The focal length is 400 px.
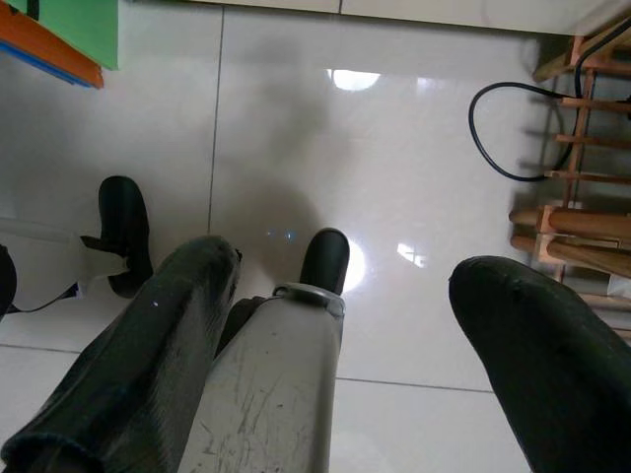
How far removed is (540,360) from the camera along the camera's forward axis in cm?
6.9

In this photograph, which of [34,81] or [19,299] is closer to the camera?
[19,299]

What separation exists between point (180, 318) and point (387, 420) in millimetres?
687

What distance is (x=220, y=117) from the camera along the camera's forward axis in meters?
0.624

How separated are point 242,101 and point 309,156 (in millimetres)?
136

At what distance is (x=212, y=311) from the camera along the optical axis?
0.268 ft

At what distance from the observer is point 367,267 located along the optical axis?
0.641 metres

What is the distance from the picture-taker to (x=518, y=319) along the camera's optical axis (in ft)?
0.245

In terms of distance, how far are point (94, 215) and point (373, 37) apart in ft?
1.724

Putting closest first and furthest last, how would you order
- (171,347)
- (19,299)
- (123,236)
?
1. (171,347)
2. (19,299)
3. (123,236)

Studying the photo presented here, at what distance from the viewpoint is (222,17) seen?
607 millimetres

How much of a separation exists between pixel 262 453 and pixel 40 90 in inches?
27.92

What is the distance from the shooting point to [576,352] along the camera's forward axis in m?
0.062

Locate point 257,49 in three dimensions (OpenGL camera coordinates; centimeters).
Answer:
(-8.5, 28.3, -61.1)

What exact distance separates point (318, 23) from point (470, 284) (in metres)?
0.611

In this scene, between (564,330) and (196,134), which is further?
(196,134)

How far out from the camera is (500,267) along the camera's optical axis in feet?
0.274

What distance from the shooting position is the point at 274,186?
2.074 ft

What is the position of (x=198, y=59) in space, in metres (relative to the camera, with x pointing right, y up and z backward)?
(-0.177, 0.270, -0.615)

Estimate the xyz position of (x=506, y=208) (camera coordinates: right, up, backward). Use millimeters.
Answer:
(309, 39, -628)

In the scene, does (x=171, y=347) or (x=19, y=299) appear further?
(x=19, y=299)

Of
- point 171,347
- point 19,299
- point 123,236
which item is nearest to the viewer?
point 171,347

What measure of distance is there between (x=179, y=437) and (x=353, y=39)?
0.635m
